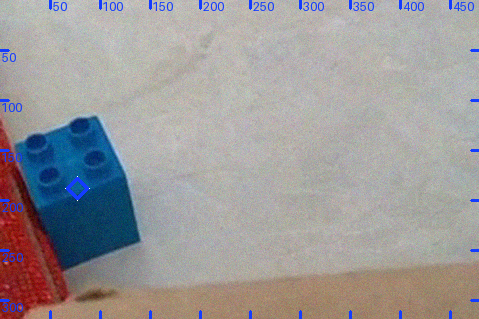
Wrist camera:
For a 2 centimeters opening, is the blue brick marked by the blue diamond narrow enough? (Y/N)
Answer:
N.
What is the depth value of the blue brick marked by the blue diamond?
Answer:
24.7 centimeters.
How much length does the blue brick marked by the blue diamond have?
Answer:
4.7 centimeters.
